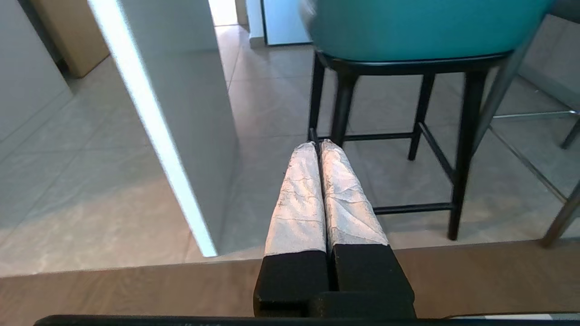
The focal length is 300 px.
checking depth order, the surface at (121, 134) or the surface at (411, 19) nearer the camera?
The surface at (411, 19)
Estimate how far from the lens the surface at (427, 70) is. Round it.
Approximately 53 centimeters
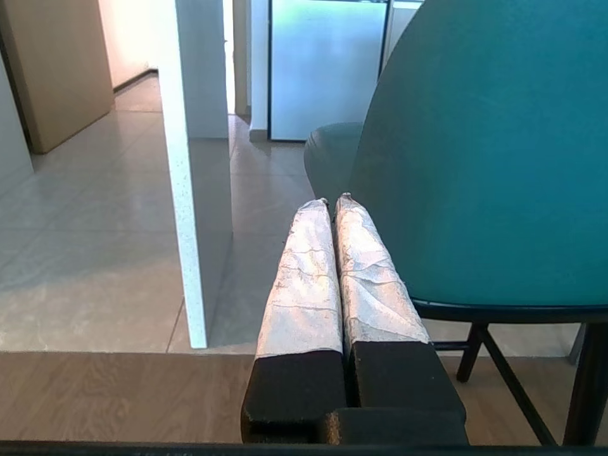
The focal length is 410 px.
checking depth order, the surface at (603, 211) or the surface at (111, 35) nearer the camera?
The surface at (603, 211)
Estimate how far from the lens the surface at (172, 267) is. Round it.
Approximately 137 centimeters
